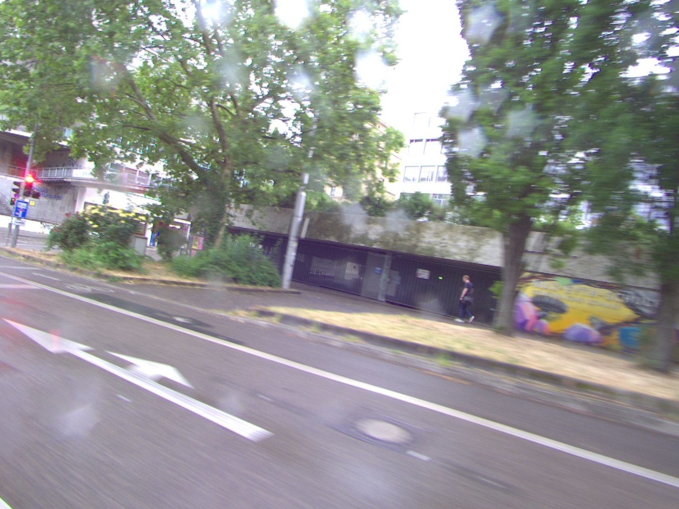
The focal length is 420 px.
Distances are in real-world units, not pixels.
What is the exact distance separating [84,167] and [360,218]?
32.8 metres

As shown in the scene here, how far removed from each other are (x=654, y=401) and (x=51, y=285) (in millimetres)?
12006

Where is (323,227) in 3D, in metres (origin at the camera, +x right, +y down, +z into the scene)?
(-0.91, -1.42, 23.28)

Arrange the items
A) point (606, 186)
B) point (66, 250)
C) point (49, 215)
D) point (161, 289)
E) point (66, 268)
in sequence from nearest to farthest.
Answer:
point (606, 186) < point (161, 289) < point (66, 268) < point (66, 250) < point (49, 215)

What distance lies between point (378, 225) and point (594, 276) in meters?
9.51

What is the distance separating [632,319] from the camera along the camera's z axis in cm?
1465

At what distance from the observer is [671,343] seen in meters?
8.57

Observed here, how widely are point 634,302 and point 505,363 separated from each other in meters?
10.5

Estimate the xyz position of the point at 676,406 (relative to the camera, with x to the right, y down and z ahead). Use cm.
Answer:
(463, 202, 594)

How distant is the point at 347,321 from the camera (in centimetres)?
959

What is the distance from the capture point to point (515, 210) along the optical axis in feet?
31.7

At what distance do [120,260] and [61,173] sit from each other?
1161 inches

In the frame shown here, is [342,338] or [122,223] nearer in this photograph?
[342,338]

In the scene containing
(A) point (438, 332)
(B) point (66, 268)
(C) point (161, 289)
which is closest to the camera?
(A) point (438, 332)

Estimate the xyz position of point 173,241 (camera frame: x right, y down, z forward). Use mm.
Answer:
(-8223, -605, 20337)

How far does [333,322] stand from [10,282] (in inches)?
292

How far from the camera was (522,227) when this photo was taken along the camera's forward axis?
36.4ft

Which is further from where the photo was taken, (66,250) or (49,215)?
(49,215)

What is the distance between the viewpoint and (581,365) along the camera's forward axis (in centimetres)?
819

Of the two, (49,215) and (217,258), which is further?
(49,215)

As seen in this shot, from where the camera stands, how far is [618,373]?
7678 millimetres

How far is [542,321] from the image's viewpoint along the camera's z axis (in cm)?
1621

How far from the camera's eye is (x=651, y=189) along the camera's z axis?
8529 mm
